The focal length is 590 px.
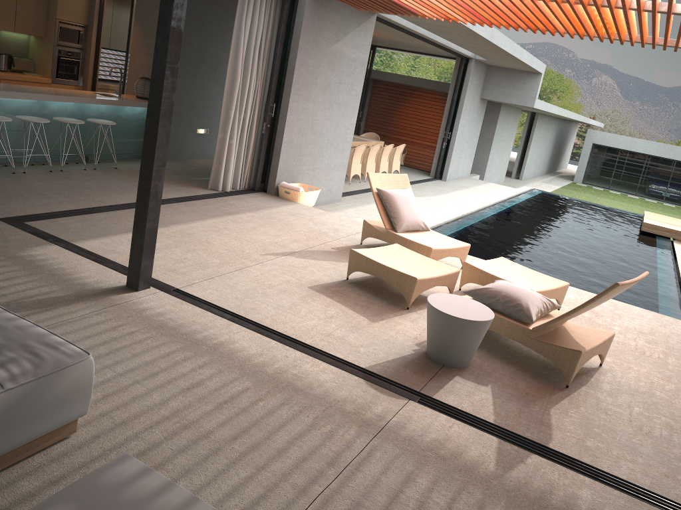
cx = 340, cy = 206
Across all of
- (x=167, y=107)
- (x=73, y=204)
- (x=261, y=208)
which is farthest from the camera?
(x=261, y=208)

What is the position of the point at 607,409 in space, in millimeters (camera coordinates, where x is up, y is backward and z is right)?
(-1345, -3876, 1761)

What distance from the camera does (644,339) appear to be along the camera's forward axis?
17.6ft

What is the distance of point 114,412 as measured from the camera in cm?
283

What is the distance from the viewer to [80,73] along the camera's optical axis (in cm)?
1002

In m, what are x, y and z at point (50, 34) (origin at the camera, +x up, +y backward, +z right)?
(2.76, -9.47, -4.68)

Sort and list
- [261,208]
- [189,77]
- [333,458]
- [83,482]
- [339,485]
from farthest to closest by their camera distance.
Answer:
[189,77] > [261,208] > [333,458] > [339,485] > [83,482]

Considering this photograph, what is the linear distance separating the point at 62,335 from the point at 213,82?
7118mm

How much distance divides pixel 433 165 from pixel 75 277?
12.5 meters

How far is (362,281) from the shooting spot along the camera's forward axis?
5482mm

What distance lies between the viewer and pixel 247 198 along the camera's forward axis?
26.0 ft

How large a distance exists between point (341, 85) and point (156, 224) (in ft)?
18.7

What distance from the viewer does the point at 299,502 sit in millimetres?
2468

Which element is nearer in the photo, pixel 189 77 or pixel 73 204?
pixel 73 204

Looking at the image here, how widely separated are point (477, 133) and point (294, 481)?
15.7 metres

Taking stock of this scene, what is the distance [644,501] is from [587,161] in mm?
29437

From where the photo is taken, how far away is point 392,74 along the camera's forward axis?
17.7 meters

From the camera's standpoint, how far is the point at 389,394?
349cm

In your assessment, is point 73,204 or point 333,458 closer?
point 333,458

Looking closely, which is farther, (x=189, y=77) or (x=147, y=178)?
(x=189, y=77)

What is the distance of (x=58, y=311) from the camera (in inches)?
147

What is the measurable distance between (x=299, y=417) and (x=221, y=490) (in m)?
0.69

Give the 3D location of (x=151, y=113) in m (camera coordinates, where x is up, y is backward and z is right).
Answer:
(0.63, -4.02, -1.29)
